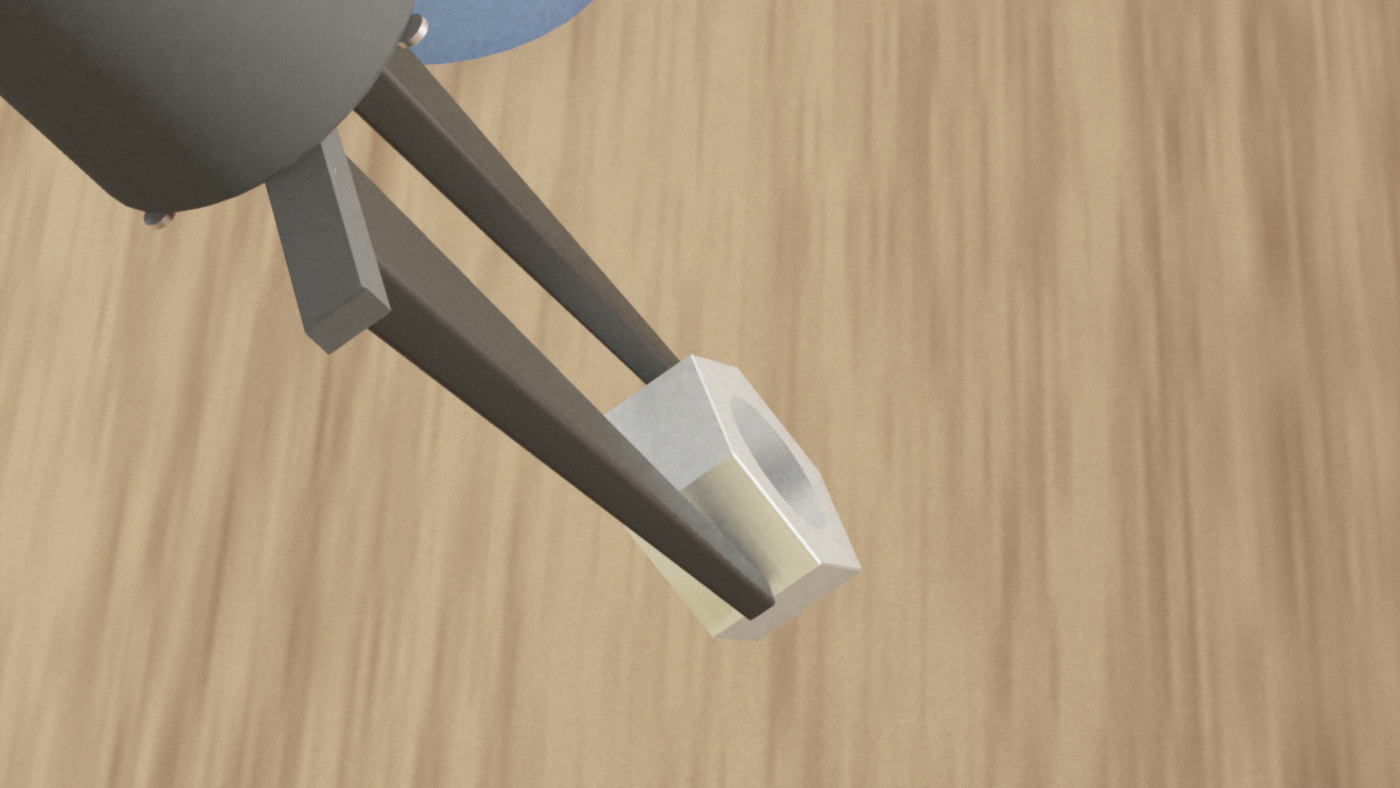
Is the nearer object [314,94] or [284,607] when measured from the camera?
[314,94]

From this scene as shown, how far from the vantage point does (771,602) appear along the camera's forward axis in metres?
0.687

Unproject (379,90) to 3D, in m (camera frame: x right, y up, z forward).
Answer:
(-0.047, 0.045, 0.673)

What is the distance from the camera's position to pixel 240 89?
1.984ft

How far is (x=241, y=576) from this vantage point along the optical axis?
97.8 cm

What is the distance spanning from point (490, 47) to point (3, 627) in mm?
204

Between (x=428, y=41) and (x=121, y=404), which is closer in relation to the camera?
(x=121, y=404)

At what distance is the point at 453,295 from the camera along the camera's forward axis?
62.8 cm

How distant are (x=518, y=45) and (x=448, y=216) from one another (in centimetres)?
6.0

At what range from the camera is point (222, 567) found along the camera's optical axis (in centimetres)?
97.9

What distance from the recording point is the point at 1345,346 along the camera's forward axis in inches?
40.23

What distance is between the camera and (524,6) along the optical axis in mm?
1087

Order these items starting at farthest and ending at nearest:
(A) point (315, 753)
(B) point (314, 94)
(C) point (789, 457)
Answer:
1. (A) point (315, 753)
2. (C) point (789, 457)
3. (B) point (314, 94)

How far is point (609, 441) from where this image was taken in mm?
657

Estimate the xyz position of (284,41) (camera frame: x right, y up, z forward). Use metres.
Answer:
(-0.055, 0.046, 0.604)

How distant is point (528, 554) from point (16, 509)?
112 mm

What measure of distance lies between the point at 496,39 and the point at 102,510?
168 millimetres
